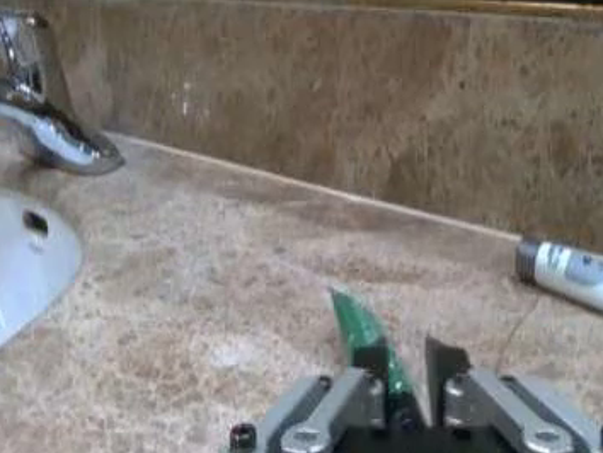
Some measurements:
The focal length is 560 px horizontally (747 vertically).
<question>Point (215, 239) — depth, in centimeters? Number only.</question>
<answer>43.0</answer>
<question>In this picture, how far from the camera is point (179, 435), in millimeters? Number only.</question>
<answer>272</answer>
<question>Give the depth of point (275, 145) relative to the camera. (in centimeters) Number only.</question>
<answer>50.6</answer>
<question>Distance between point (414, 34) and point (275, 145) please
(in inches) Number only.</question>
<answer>6.2</answer>
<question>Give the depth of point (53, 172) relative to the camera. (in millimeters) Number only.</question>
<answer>575</answer>
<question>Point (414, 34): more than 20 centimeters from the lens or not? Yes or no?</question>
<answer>Yes.</answer>
